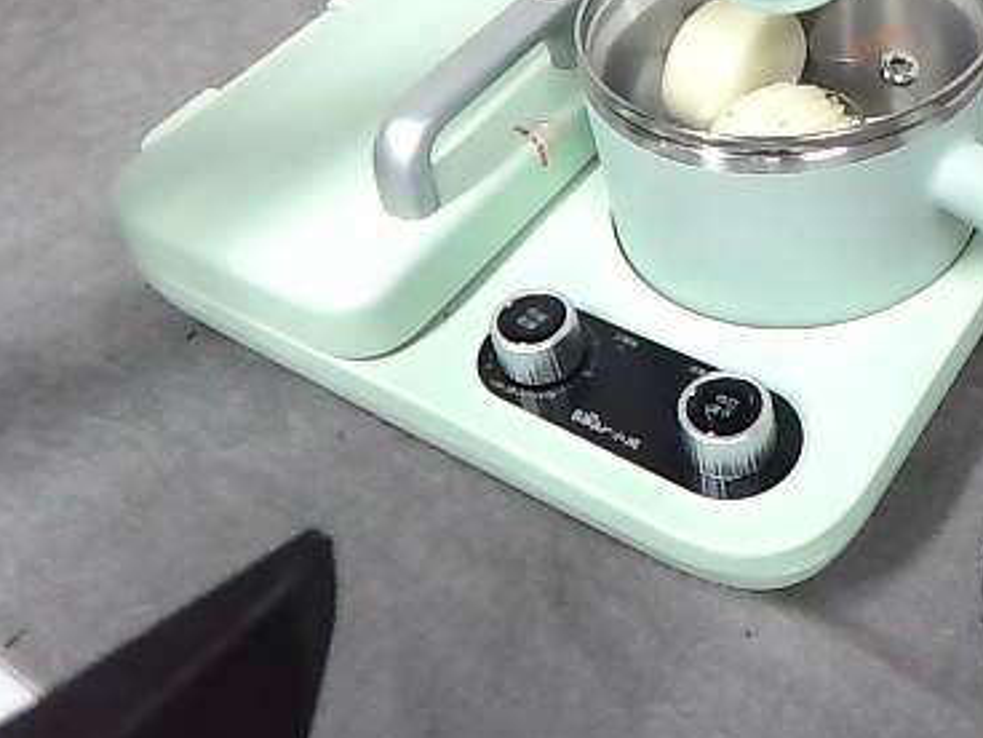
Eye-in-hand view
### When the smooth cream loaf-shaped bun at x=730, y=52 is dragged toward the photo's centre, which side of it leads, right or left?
left

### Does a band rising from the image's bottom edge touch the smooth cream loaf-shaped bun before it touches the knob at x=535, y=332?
no

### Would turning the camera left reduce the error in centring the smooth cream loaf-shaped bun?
no

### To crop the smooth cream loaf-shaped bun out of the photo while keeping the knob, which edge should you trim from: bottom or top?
top

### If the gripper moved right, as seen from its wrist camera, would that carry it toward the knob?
no

